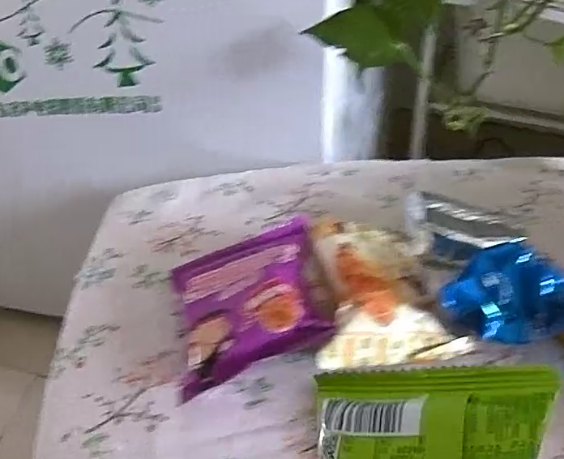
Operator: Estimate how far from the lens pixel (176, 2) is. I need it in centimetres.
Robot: 47.1 centimetres
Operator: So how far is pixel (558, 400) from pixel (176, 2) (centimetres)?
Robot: 41.0 centimetres
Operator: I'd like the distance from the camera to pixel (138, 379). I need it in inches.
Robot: 13.2 inches
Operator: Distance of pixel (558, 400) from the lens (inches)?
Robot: 11.7 inches
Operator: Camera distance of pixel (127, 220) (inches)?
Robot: 18.9 inches
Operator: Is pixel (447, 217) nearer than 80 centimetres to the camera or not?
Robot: Yes
